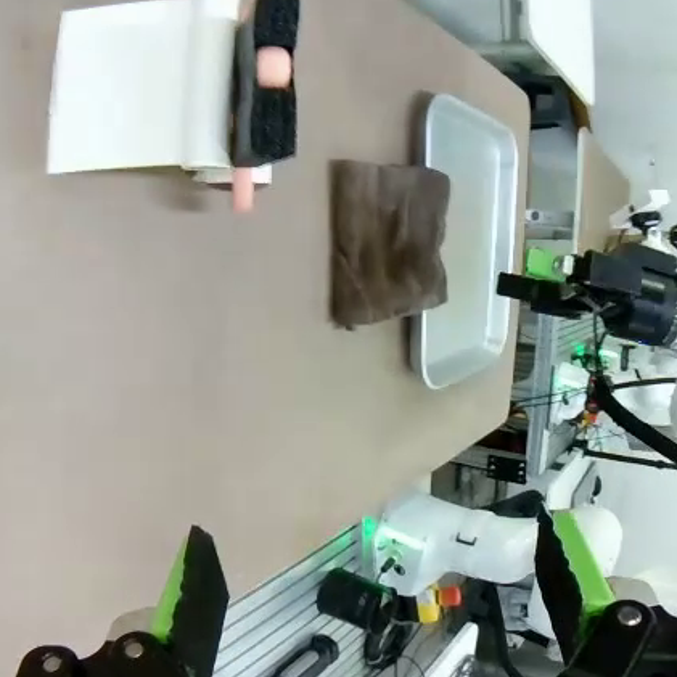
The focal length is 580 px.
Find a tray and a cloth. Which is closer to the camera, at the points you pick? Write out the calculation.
Tray: at (459, 338), depth: about 80.9 cm
Cloth: at (388, 206), depth: about 55.9 cm
Compare the depths: 55.9 < 80.9
Closer to the camera: cloth
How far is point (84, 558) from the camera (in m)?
0.345
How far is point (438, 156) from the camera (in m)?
0.670
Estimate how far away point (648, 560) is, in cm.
374.0
